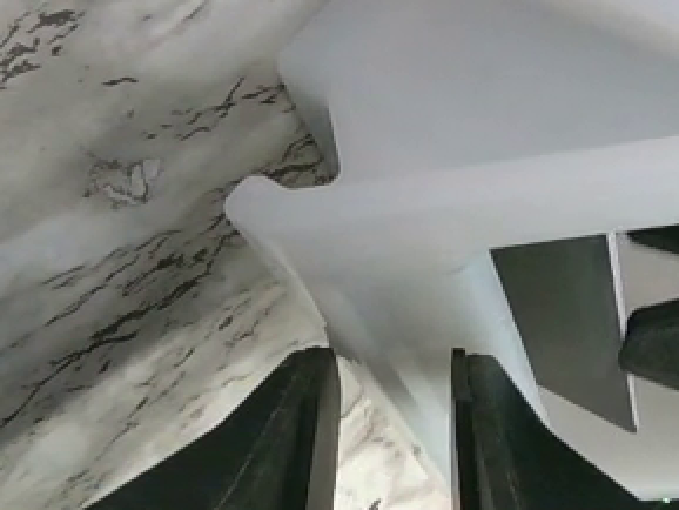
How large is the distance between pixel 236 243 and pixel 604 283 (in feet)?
0.200

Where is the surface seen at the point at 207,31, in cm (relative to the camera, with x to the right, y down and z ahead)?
(-1.8, -3.1, 13.1)

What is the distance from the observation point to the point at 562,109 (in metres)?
0.112

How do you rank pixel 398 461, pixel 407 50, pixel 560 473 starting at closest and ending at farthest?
pixel 560 473 < pixel 407 50 < pixel 398 461

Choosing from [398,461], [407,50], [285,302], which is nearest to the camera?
[407,50]

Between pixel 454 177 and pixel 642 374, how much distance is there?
58mm

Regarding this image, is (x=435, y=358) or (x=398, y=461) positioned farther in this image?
(x=398, y=461)

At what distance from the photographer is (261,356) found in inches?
6.94

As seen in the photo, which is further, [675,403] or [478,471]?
[675,403]

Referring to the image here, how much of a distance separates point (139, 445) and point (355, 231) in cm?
6.9

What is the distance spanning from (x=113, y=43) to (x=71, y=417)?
0.060 metres

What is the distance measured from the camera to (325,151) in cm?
15.0

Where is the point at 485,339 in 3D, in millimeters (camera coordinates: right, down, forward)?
(22, 13, 137)

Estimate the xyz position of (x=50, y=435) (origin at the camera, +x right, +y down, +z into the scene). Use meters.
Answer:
(-0.044, 0.028, 0.147)

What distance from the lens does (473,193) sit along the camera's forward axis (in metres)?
0.109

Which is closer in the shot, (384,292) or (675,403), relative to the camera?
(384,292)

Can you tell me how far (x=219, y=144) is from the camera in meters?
0.143

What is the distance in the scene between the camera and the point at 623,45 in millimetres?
114

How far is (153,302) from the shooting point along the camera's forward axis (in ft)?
0.490

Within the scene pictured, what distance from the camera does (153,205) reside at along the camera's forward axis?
140mm

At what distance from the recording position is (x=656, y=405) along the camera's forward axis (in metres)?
0.184

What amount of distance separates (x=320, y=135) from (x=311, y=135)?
0.038ft
